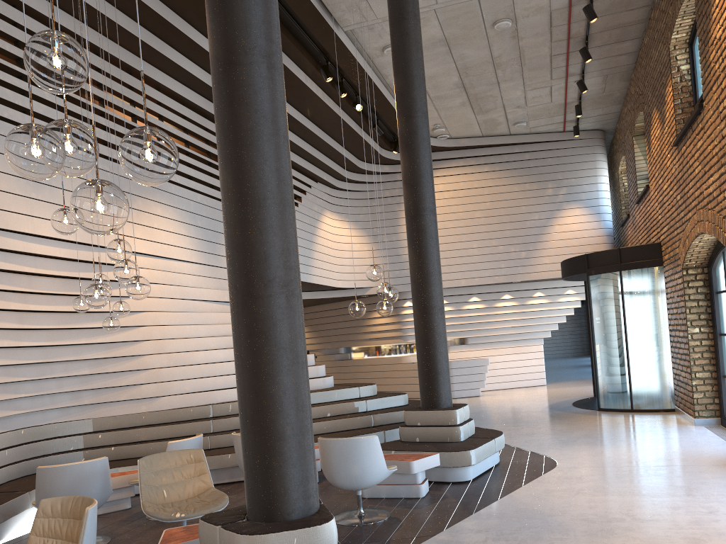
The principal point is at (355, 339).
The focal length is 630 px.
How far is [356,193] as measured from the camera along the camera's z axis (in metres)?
15.2

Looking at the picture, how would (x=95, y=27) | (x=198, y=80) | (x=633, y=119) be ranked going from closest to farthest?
(x=95, y=27)
(x=198, y=80)
(x=633, y=119)

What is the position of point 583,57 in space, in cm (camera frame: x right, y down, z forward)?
(368, -458, 1013)

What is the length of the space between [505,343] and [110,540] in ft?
41.6

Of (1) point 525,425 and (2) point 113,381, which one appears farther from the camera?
(1) point 525,425

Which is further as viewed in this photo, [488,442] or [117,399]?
[117,399]

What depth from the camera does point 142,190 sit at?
7.86 m

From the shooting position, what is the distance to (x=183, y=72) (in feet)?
27.9

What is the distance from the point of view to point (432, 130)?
45.9ft

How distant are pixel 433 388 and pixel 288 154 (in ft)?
14.8

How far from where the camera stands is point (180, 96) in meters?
8.83

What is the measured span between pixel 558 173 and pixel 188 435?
11.2 m

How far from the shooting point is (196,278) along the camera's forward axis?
888cm

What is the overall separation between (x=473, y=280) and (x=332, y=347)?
15.7ft

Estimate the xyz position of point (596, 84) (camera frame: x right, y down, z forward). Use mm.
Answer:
(4652, -4928, 12072)

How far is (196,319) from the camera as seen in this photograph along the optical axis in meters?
8.65

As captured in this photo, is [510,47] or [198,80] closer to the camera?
[198,80]

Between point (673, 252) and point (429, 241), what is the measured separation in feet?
14.1

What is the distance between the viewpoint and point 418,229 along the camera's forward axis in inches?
287

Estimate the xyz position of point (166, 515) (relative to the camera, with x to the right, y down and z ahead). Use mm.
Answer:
(-1422, 1320, 4692)

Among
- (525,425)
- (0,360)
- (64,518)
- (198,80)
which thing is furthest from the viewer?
(525,425)

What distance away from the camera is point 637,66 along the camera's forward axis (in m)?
11.0

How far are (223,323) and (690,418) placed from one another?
6903mm
